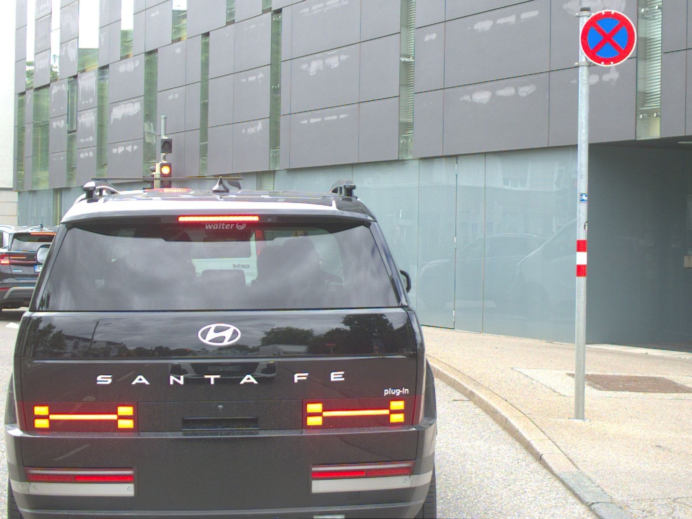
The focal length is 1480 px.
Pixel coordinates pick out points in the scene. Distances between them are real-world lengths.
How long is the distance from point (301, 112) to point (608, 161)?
9630 mm

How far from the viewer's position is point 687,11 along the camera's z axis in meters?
18.6

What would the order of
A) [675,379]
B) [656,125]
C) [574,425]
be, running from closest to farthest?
[574,425] < [675,379] < [656,125]

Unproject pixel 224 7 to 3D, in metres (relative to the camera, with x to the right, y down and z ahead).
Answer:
(-2.73, -5.61, 33.11)

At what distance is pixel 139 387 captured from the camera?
5.76 m

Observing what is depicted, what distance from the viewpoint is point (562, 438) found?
1043 cm

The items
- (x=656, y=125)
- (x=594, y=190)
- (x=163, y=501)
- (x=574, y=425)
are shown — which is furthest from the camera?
(x=594, y=190)

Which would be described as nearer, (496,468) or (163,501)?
(163,501)

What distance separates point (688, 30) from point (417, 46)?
726 cm

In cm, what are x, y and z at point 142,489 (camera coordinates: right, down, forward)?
(-80, 90, 580)

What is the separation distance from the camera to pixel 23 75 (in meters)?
55.3

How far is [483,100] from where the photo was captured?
906 inches

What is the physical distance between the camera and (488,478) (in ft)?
30.4

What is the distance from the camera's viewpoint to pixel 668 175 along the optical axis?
21142 millimetres

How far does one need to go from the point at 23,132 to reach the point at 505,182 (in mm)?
35984

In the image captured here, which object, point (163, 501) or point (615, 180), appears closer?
point (163, 501)

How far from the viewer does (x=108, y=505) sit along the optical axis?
5.78 meters

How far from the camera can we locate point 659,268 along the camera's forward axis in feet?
69.2

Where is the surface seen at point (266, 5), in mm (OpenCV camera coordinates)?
(-1658, -5253, 30830)

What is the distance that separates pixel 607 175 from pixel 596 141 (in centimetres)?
67

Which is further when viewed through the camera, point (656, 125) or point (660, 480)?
point (656, 125)

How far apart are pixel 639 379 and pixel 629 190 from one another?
6539mm

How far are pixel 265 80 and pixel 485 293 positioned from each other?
9551 mm
